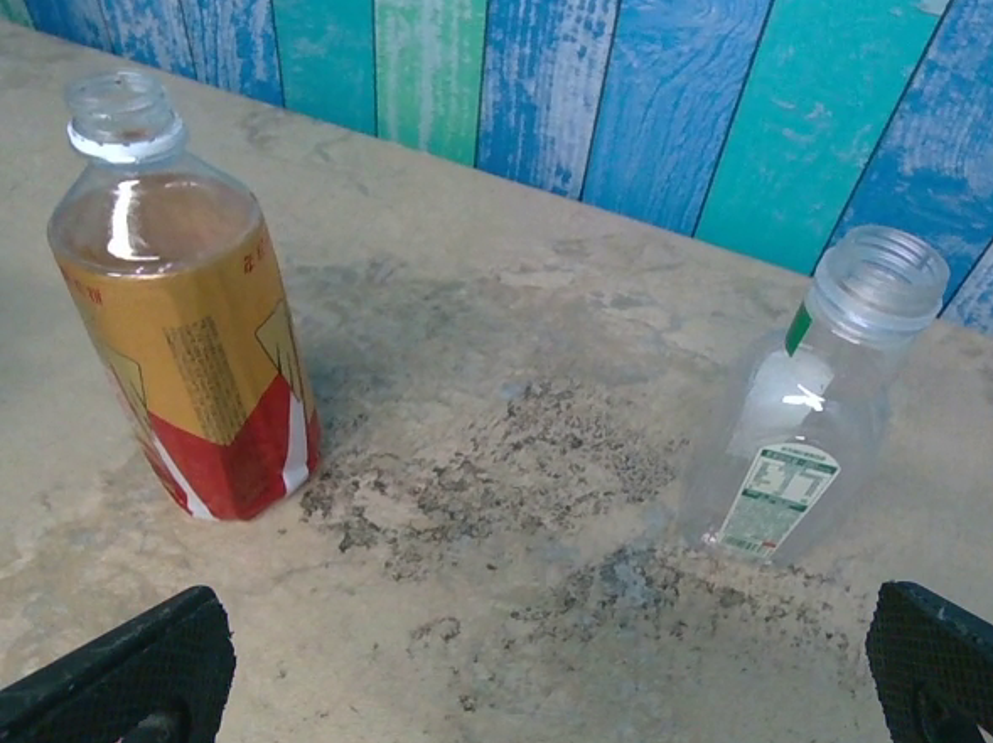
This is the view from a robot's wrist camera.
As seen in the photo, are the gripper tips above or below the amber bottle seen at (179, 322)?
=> below
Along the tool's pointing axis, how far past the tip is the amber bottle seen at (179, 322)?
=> 5.2 inches
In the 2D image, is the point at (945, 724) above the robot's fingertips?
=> no
